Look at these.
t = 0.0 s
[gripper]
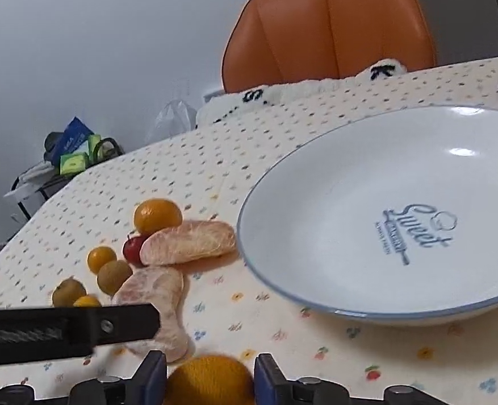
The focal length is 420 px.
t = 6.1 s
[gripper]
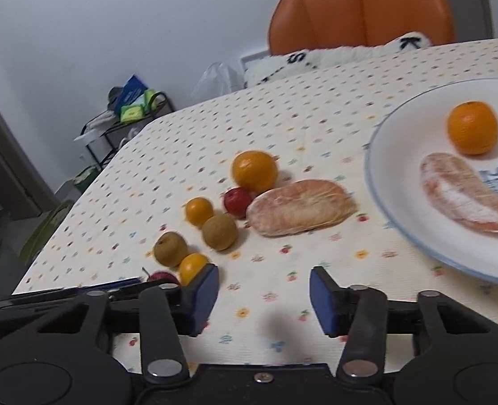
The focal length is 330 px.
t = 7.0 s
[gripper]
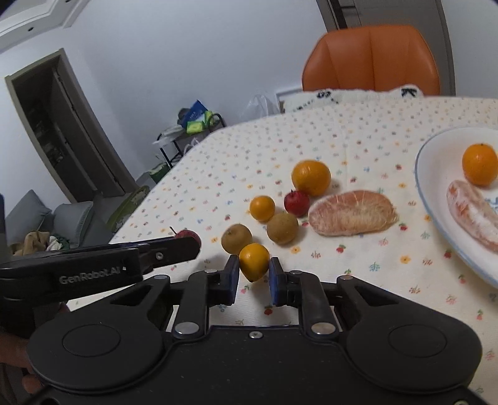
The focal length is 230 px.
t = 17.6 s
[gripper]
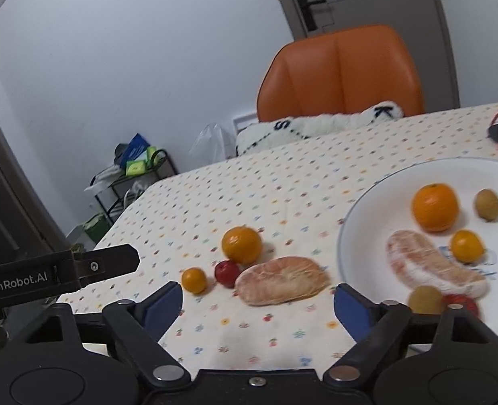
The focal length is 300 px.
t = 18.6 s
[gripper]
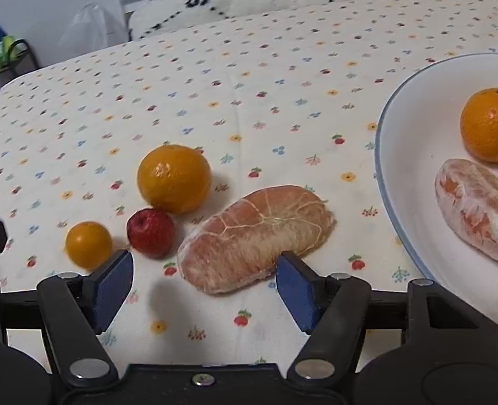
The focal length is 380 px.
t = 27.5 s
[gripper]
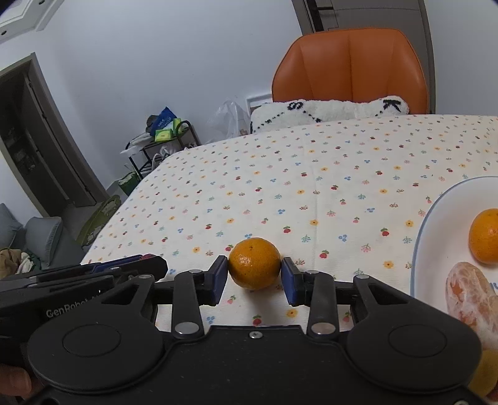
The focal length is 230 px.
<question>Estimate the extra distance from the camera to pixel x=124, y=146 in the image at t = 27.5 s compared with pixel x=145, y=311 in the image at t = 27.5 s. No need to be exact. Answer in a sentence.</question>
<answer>With pixel x=145, y=311 in the image at t = 27.5 s set to zero depth, pixel x=124, y=146 in the image at t = 27.5 s sits at 195 cm.</answer>
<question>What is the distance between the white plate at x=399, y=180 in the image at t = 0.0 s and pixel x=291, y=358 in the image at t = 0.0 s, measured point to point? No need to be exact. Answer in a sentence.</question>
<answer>Measured in 3D, the distance from the white plate at x=399, y=180 in the image at t = 0.0 s to pixel x=291, y=358 in the image at t = 0.0 s is 15 cm.</answer>
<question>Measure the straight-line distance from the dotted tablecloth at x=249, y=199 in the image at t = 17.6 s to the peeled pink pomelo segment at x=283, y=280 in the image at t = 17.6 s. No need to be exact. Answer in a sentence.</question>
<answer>The segment joining the dotted tablecloth at x=249, y=199 in the image at t = 17.6 s and the peeled pink pomelo segment at x=283, y=280 in the image at t = 17.6 s has a length of 18 cm.</answer>
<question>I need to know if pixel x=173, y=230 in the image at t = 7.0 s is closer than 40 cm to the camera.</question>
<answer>yes</answer>
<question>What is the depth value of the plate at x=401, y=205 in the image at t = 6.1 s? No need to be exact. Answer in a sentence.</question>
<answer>The z-distance from the camera to the plate at x=401, y=205 in the image at t = 6.1 s is 18 cm.</answer>
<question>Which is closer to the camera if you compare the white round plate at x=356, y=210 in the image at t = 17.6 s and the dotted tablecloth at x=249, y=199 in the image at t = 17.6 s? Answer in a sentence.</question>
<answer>Comparing the white round plate at x=356, y=210 in the image at t = 17.6 s and the dotted tablecloth at x=249, y=199 in the image at t = 17.6 s, the smaller distance from the camera belongs to the white round plate.</answer>
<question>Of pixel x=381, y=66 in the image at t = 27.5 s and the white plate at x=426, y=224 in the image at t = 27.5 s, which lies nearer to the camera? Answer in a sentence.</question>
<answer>Between pixel x=381, y=66 in the image at t = 27.5 s and the white plate at x=426, y=224 in the image at t = 27.5 s, the one more in the foreground is the white plate at x=426, y=224 in the image at t = 27.5 s.</answer>
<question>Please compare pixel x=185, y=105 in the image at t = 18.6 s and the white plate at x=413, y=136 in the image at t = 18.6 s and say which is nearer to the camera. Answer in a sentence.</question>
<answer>Comparing pixel x=185, y=105 in the image at t = 18.6 s with the white plate at x=413, y=136 in the image at t = 18.6 s, the nearer to the camera is the white plate at x=413, y=136 in the image at t = 18.6 s.</answer>
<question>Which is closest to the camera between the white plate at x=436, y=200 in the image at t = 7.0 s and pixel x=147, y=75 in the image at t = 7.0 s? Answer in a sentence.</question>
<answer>Between the white plate at x=436, y=200 in the image at t = 7.0 s and pixel x=147, y=75 in the image at t = 7.0 s, the lens is nearest to the white plate at x=436, y=200 in the image at t = 7.0 s.</answer>
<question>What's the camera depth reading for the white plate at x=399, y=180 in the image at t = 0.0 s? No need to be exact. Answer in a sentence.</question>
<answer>Relative to the camera, the white plate at x=399, y=180 in the image at t = 0.0 s sits at a depth of 28 cm.</answer>
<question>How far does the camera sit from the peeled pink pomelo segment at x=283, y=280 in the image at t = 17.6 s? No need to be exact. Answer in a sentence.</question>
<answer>Seen from the camera, the peeled pink pomelo segment at x=283, y=280 in the image at t = 17.6 s lies at a depth of 23 cm.</answer>
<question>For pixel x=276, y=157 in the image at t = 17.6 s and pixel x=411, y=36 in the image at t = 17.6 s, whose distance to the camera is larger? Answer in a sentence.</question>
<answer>Of pixel x=276, y=157 in the image at t = 17.6 s and pixel x=411, y=36 in the image at t = 17.6 s, the more remote from the camera is pixel x=411, y=36 in the image at t = 17.6 s.</answer>
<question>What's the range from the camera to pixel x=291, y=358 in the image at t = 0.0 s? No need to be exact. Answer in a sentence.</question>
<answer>Pixel x=291, y=358 in the image at t = 0.0 s sits 19 cm from the camera.</answer>
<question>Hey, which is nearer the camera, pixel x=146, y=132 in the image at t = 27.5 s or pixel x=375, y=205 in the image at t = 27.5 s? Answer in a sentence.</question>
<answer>Out of pixel x=146, y=132 in the image at t = 27.5 s and pixel x=375, y=205 in the image at t = 27.5 s, closest to the camera is pixel x=375, y=205 in the image at t = 27.5 s.</answer>
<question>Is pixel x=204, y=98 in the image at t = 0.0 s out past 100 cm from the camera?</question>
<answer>yes</answer>
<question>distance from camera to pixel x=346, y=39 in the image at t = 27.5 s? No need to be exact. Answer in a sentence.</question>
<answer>Pixel x=346, y=39 in the image at t = 27.5 s is at a depth of 52 cm.</answer>
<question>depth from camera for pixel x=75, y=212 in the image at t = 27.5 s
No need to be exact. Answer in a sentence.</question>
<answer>The camera is separated from pixel x=75, y=212 in the image at t = 27.5 s by 245 cm.</answer>
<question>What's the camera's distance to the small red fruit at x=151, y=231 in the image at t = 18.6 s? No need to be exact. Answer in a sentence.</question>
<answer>The estimated depth of the small red fruit at x=151, y=231 in the image at t = 18.6 s from the camera is 18 cm.</answer>
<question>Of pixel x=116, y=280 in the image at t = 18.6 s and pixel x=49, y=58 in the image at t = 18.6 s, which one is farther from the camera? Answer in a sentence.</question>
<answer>Comparing pixel x=49, y=58 in the image at t = 18.6 s with pixel x=116, y=280 in the image at t = 18.6 s, the object at greater depth is pixel x=49, y=58 in the image at t = 18.6 s.</answer>
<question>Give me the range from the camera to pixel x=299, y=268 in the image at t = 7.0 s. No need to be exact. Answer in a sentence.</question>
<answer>The z-distance from the camera to pixel x=299, y=268 in the image at t = 7.0 s is 17 cm.</answer>
